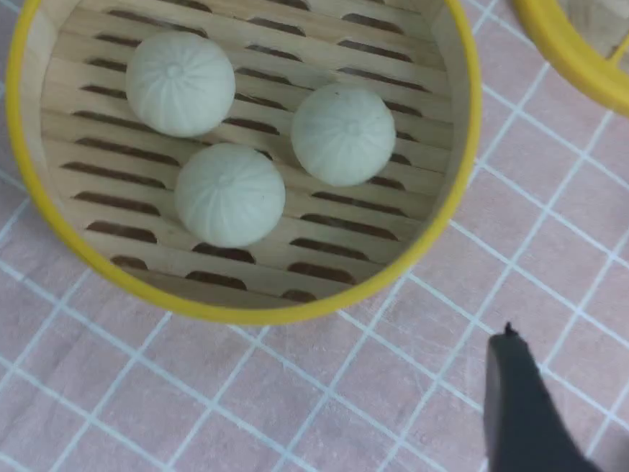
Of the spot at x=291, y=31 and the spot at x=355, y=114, the spot at x=291, y=31 is lower.
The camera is 363 mm above the work surface.
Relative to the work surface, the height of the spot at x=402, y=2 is 34 mm.
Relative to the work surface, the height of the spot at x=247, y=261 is 30 mm.
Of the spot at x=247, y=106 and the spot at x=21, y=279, the spot at x=21, y=279 is lower.
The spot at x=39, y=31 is 46 mm above the work surface.
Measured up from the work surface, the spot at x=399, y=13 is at 32 mm.
